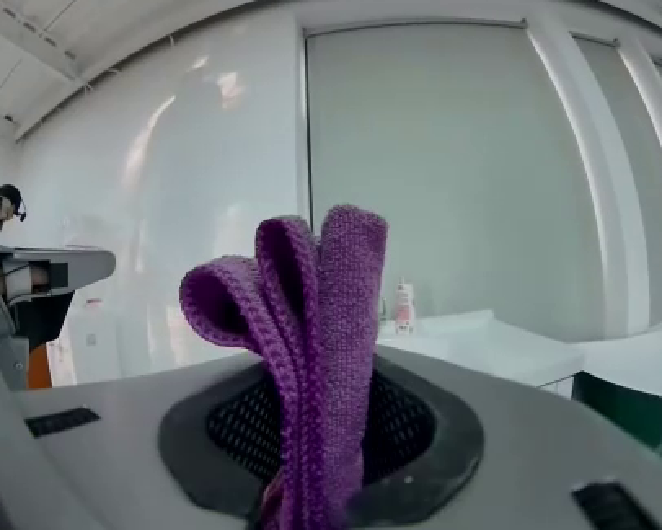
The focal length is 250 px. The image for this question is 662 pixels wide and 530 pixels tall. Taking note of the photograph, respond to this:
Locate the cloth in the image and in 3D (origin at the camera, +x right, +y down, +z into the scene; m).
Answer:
(312, 341), at (-0.005, 0.022, 0.071)

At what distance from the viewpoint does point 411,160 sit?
3.654 ft

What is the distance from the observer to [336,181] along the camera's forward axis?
116.9 centimetres

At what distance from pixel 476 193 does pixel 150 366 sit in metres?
1.905

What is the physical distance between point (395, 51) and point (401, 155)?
729 mm

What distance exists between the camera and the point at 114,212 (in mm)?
1206

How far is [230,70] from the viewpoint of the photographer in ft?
3.581

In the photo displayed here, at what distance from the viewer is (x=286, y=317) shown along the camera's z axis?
0.253ft

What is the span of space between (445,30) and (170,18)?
191.9 cm

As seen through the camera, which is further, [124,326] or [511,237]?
[124,326]

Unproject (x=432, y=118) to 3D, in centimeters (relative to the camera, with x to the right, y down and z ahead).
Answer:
(54.8, -75.6, 109.5)

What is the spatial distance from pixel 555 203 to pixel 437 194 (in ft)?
2.181

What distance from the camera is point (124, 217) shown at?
118.8cm

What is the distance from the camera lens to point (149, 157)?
117.0 cm

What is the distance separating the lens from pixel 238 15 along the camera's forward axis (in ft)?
3.585

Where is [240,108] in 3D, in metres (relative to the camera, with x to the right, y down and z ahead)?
(-0.480, -0.805, 1.075)
